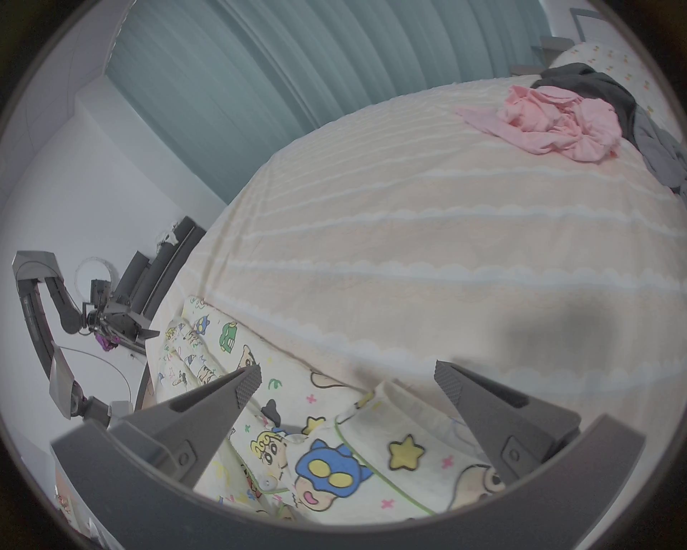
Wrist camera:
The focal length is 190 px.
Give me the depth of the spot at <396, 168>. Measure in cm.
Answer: ~27.3 cm
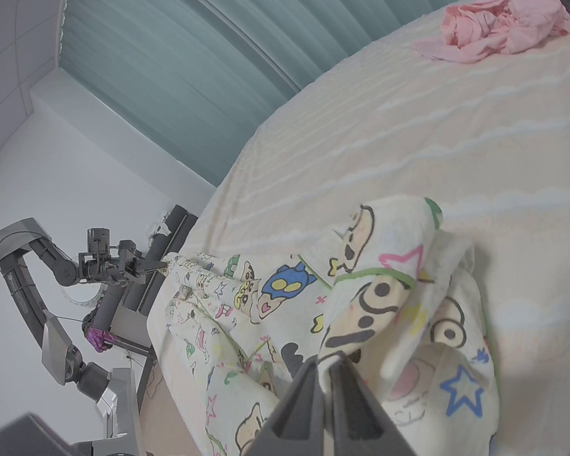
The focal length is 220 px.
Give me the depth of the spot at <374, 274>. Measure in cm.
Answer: ~7.8 cm
